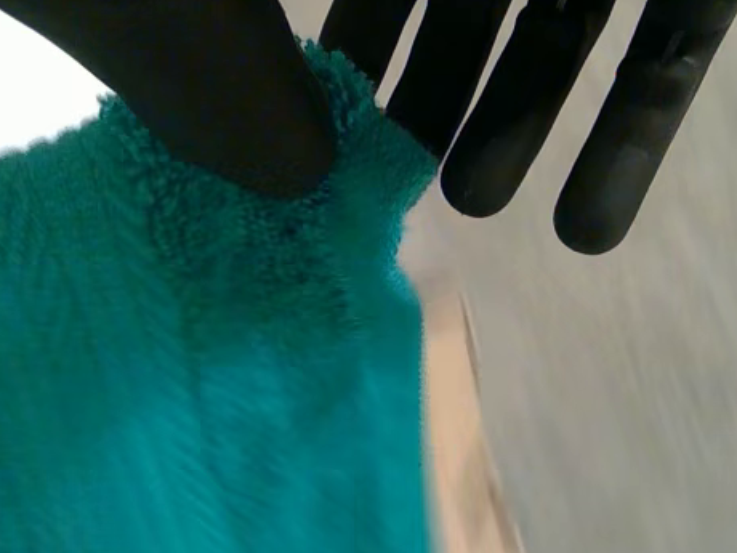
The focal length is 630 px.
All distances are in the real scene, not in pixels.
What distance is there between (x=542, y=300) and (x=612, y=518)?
244 mm

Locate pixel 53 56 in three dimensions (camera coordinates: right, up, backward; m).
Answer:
(-0.196, 0.137, -0.391)

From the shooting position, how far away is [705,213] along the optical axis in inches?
22.54

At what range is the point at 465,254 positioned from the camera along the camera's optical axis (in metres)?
0.644

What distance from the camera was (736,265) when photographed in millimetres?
575

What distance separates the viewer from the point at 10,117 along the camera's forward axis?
0.336 metres

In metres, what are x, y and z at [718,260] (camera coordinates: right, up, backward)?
(0.331, 0.015, -0.578)

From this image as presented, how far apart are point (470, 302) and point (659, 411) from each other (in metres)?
0.216

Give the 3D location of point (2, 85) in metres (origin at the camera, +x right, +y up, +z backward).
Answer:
(-0.197, 0.103, -0.342)

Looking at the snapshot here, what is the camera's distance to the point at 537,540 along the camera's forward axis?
2.267 feet

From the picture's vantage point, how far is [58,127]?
367 mm

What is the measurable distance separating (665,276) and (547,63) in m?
0.537

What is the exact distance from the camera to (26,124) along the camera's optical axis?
345 millimetres

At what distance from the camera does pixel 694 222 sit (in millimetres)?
577

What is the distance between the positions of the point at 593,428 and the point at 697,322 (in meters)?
0.150

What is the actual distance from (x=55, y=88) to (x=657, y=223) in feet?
1.678

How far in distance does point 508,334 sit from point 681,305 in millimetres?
169

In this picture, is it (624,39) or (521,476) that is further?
(521,476)

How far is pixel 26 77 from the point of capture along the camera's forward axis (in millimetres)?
361

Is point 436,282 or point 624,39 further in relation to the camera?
point 436,282
